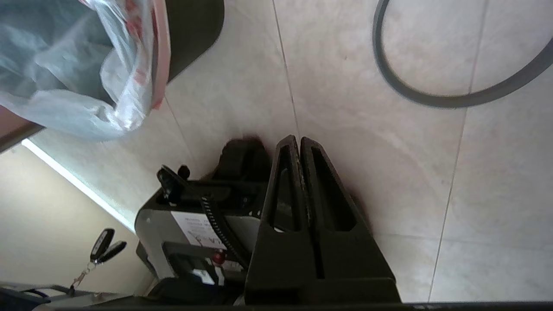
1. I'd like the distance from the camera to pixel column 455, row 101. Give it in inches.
18.2in
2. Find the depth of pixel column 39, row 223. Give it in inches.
37.3in
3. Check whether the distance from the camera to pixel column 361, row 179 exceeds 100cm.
no
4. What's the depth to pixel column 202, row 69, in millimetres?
573mm
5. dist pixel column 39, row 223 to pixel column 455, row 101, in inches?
49.1in
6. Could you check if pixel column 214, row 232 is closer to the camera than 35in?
yes
